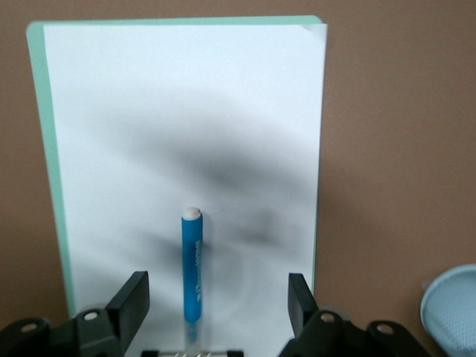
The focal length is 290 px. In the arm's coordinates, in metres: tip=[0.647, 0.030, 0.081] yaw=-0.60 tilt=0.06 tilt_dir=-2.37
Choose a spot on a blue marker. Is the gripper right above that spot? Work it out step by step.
Blue marker: at (193, 271)
Where the gripper would land: (227, 233)
Gap right in the picture ≈ -0.027 m
Gap up in the picture ≈ -0.027 m
Picture right, in the arm's axes = (cos(yaw), sin(yaw)) = (cos(-0.60), sin(-0.60)) = (0.825, -0.565)
Picture up, in the arm's axes = (-sin(yaw), cos(yaw)) = (0.565, 0.825)
Move = gap right × picture right + gap up × picture up = -0.027 × (0.825, -0.565) + (-0.027) × (0.565, 0.825) = (-0.038, -0.007) m
New position = tip + move = (0.647, 0.030) + (-0.038, -0.007) = (0.609, 0.023) m
Length of the move = √((-0.038)² + (-0.007)²) = 0.039 m
Lined up (within 0.02 m)? 0.039 ≥ 0.02, so no
